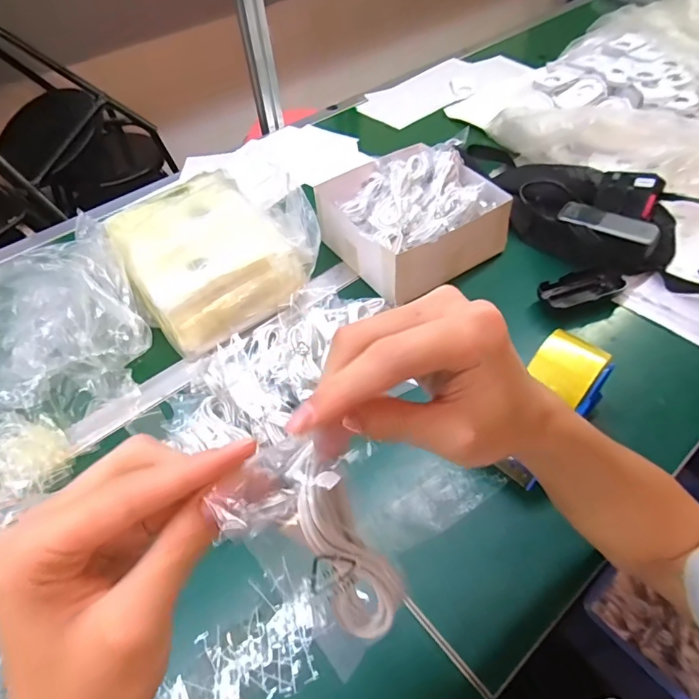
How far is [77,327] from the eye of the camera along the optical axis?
1.819 feet

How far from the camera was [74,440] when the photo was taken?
53.7 centimetres

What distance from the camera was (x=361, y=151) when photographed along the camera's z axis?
933 mm

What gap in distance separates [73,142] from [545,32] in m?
1.455

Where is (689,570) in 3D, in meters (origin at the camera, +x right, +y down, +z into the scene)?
(0.233, 0.151, 0.324)

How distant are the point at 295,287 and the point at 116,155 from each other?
4.001ft

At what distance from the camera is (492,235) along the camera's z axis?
2.176 ft

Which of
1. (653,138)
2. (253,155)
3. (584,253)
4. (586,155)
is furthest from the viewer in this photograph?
(253,155)

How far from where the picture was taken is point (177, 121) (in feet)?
4.034

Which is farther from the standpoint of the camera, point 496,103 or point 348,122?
point 348,122

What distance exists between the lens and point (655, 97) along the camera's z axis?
2.669ft

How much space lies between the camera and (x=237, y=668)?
0.397m

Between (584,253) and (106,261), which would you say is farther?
(584,253)

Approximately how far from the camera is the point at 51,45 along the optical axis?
1108 millimetres

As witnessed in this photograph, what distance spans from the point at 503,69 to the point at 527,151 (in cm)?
39.2

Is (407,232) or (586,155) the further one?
(586,155)

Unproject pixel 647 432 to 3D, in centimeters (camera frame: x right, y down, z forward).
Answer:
(32.9, 9.2, 52.3)

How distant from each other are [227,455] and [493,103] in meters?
0.995

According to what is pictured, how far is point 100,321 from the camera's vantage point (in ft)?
1.879

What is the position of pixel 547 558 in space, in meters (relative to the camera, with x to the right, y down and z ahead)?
(0.179, 0.189, 0.428)

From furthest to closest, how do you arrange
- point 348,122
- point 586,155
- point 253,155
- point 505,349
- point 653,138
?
1. point 348,122
2. point 253,155
3. point 586,155
4. point 653,138
5. point 505,349

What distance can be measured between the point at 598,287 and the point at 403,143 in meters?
0.528

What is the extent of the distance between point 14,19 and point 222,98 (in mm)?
481
